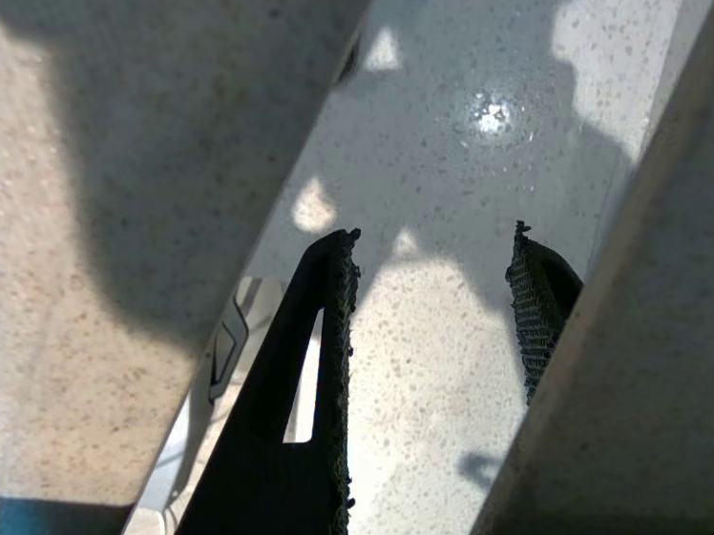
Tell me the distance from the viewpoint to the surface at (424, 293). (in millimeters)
346
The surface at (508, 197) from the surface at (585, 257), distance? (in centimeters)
5.9
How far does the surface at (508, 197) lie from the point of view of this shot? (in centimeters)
33.0
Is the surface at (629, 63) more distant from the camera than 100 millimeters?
Yes
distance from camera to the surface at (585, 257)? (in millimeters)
343
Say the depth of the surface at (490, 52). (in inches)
12.0
